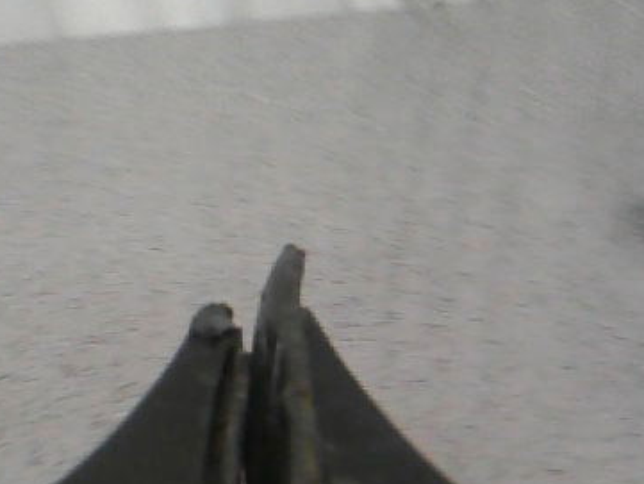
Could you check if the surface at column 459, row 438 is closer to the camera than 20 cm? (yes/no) No
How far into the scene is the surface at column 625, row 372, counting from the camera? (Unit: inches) 15.1
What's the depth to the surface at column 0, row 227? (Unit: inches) 19.0
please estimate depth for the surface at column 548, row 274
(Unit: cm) 44.3
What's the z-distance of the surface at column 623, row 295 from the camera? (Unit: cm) 42.9
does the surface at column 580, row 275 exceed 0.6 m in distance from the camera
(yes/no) No
